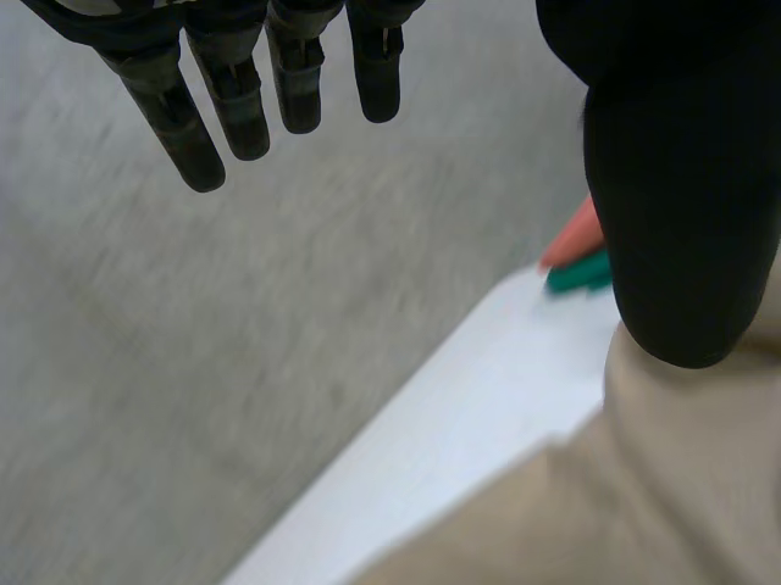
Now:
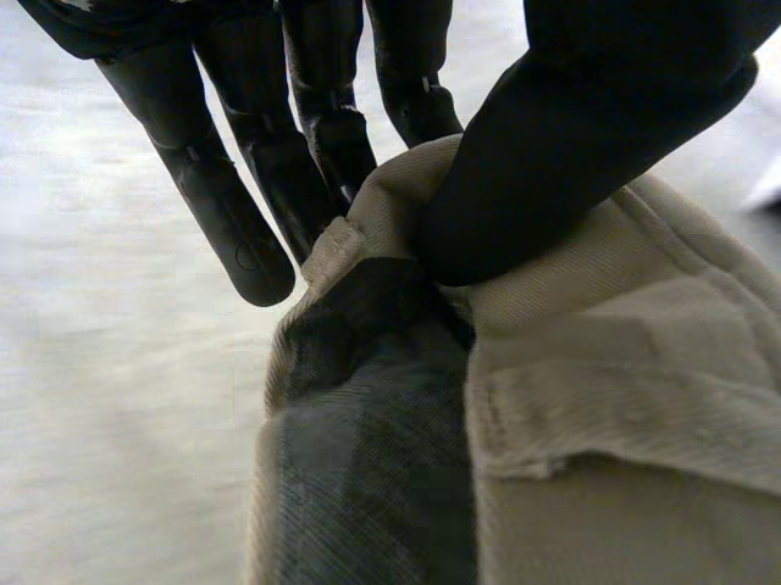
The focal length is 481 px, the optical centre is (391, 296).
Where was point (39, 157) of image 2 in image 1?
out of view
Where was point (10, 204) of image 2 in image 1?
out of view
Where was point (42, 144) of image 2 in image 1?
out of view
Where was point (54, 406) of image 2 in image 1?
out of view
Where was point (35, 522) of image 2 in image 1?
out of view
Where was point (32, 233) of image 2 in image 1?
out of view
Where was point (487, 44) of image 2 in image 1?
out of view
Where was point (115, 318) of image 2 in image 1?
out of view
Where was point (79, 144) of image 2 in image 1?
out of view
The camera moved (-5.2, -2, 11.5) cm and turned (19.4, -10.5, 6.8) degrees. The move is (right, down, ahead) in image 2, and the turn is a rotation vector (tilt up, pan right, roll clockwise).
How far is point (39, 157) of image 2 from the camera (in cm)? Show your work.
Same point in image 1: out of view, so can't triangulate
Estimated depth ~ 70.8 cm
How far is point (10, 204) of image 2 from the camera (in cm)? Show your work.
Same point in image 1: out of view, so can't triangulate
Estimated depth ~ 65.1 cm
